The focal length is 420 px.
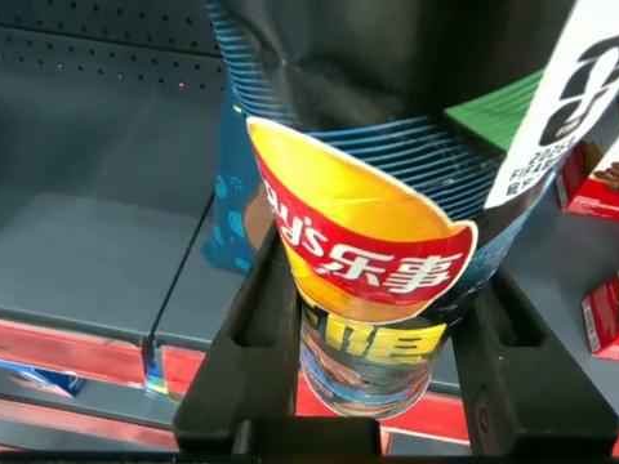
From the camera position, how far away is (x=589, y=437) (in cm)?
6.3

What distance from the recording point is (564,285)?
334mm

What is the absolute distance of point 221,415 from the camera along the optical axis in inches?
2.79

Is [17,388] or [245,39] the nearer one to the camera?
[245,39]

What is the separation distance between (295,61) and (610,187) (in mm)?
395

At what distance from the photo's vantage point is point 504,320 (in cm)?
8.8

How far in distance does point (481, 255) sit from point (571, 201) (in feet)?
1.196

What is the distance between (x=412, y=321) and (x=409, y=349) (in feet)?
0.045

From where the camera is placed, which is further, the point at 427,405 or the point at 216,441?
the point at 427,405

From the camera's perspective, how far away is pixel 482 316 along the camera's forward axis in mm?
87

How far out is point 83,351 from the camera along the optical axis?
33.3 centimetres

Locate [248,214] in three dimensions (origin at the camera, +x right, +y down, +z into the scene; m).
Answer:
(-0.036, -0.011, 0.264)

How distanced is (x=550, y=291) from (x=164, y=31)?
0.430 m

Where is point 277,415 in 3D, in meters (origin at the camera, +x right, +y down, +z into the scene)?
(-0.005, 0.031, 0.072)

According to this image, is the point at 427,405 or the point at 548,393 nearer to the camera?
the point at 548,393

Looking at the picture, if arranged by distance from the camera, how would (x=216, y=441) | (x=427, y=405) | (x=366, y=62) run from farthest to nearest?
(x=427, y=405) → (x=216, y=441) → (x=366, y=62)

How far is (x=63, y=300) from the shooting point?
33.8 cm

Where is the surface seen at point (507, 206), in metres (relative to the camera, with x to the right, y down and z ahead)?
(0.029, -0.004, 0.060)

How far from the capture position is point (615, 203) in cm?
35.3

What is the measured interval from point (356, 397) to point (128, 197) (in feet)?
1.092

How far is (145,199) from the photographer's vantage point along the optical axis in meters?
0.389

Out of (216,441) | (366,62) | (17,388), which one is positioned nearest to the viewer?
(366,62)

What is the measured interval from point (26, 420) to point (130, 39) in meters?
0.649
